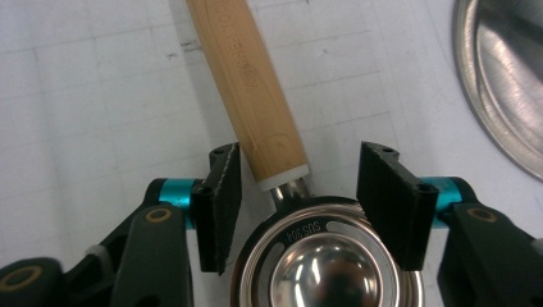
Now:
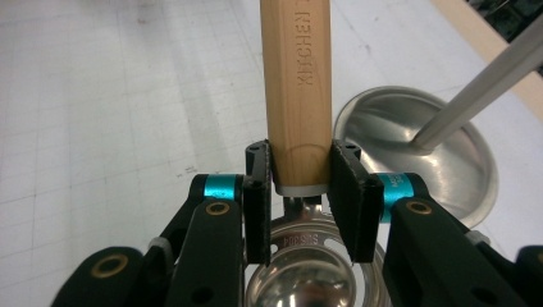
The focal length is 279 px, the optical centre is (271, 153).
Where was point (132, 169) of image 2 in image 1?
[84, 36]
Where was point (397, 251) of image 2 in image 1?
on the gripper
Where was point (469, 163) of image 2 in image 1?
out of view
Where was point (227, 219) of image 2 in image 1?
on the gripper
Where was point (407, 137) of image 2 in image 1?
out of view
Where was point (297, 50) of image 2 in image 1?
moved
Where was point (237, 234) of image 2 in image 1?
on the gripper
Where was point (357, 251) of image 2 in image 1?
on the gripper
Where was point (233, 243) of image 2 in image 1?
on the gripper
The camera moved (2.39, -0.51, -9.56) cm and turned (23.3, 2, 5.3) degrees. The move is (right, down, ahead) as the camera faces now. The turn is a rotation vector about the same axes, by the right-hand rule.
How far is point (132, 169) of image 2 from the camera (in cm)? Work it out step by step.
Same point in image 1: (84, 36)
Lens distortion: small
With the camera's turn undone = (84, 36) rotated by (-23.3, -2, -5.3) degrees = (78, 171)
Parallax in x = 78 − 132 = -54 px
Pixels from centre = 78 − 271 = -193 px
Depth = (focal length × move right − pixels from centre × move ahead) / parallax = (279 × 2.39 − (-193) × (-9.56)) / (-54) = (666.81 − 1845.08) / (-54) = -1178.27 / (-54) = 21.8 cm
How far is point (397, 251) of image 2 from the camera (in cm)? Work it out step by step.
Same point in image 1: it moves with the camera, so can't triangulate
Depth ≈ 6.5 cm
